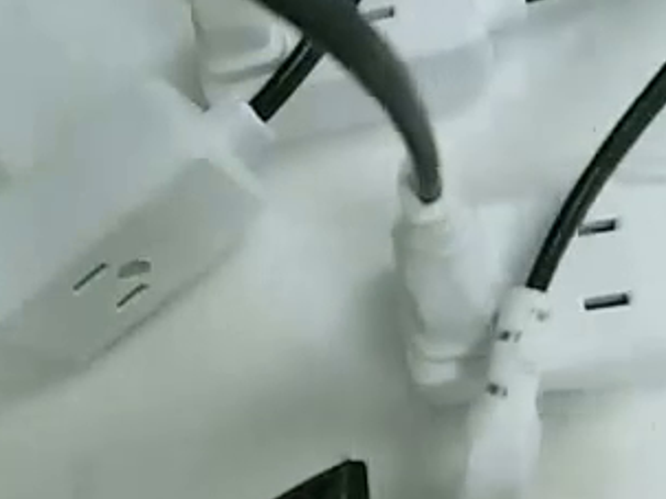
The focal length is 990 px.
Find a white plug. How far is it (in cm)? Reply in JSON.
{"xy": [71, 251], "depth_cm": 14.9}
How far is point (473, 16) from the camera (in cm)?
16.3
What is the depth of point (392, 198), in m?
0.177
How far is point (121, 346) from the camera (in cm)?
17.8
